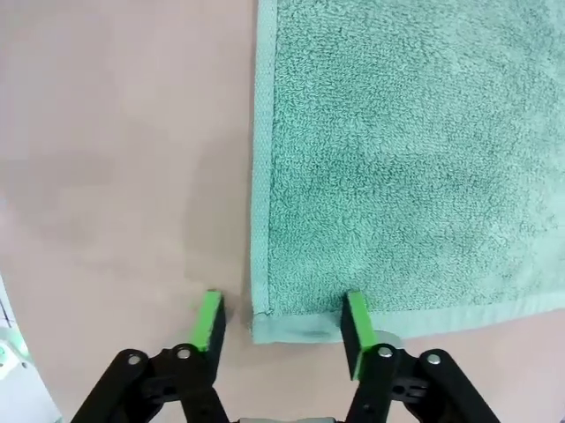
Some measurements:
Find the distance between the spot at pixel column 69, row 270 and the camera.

approx. 5.6 inches

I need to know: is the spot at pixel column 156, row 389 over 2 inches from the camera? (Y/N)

Y

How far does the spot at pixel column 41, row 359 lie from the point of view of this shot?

approx. 6.3 inches

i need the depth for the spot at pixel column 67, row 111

approx. 4.6 inches

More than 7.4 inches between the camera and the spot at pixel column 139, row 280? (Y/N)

N

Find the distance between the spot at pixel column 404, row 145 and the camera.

approx. 5.1 inches

